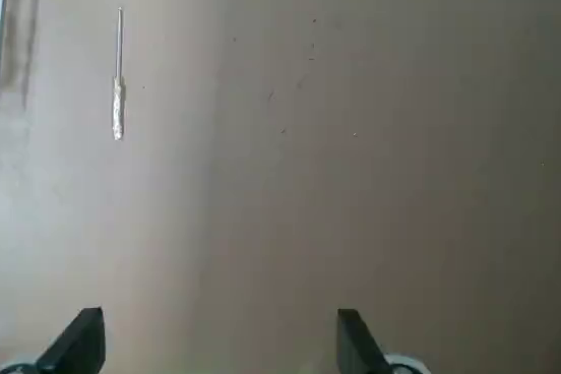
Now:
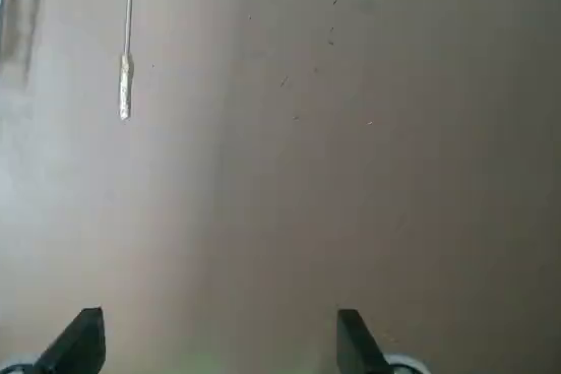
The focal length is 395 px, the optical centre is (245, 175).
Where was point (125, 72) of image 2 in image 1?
[117, 94]
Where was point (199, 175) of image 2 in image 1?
[192, 189]
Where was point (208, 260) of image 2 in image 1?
[204, 273]
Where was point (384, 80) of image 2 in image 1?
[365, 91]
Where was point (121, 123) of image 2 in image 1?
[115, 141]
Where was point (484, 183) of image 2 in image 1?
[468, 186]
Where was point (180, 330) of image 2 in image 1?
[179, 344]
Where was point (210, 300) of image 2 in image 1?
[208, 312]
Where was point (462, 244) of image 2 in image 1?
[452, 247]
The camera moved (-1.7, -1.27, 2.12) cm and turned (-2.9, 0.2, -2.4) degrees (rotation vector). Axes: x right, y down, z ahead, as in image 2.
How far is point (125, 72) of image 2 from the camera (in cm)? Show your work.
Match in image 1: (117, 94)
Lens distortion: small
Without the rotation = (117, 94) rotated by (2.9, -0.2, 2.4) degrees = (118, 67)
Shift in x = 118 - 125 = -7 px, too small to triangulate
Estimated depth ~ 57.5 cm
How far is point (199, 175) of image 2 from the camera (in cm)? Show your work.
Match in image 1: (192, 189)
Lens distortion: small
Without the rotation = (192, 189) rotated by (2.9, -0.2, 2.4) degrees = (190, 167)
Shift in x = 190 - 199 = -9 px, too small to triangulate
Estimated depth ~ 61.0 cm
